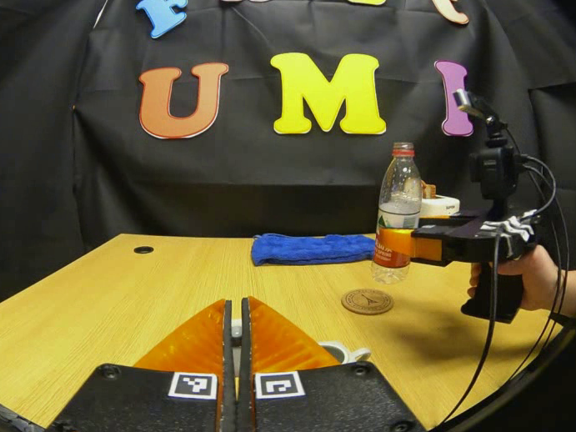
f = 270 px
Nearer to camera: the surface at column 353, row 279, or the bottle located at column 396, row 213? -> the bottle located at column 396, row 213
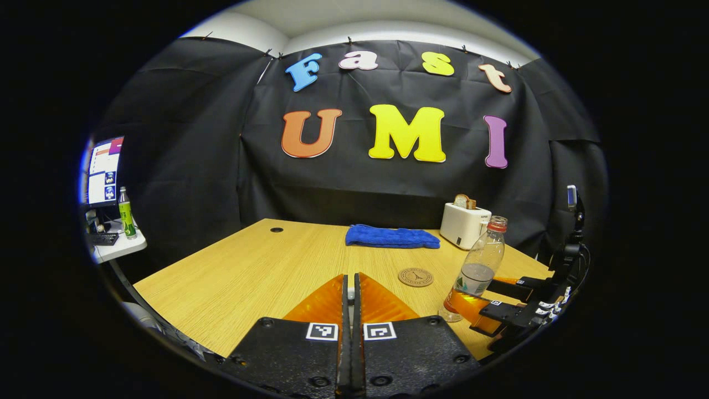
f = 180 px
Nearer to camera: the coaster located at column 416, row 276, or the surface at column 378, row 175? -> the coaster located at column 416, row 276
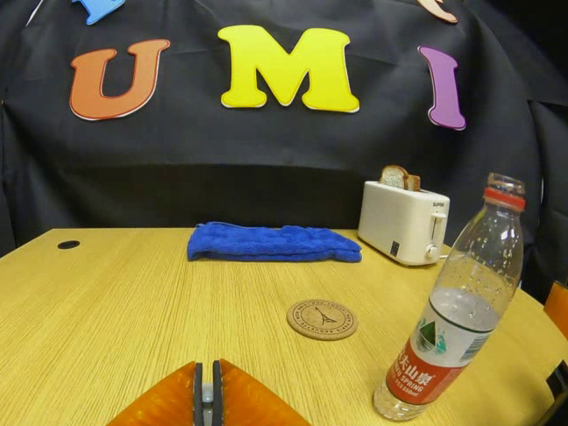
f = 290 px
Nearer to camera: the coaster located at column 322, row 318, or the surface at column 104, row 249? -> the coaster located at column 322, row 318
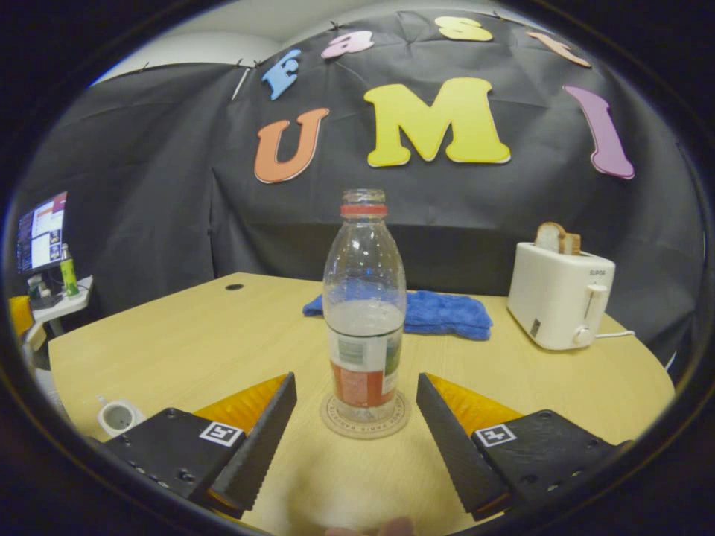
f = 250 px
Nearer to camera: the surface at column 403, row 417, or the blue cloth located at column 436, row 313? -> the surface at column 403, row 417
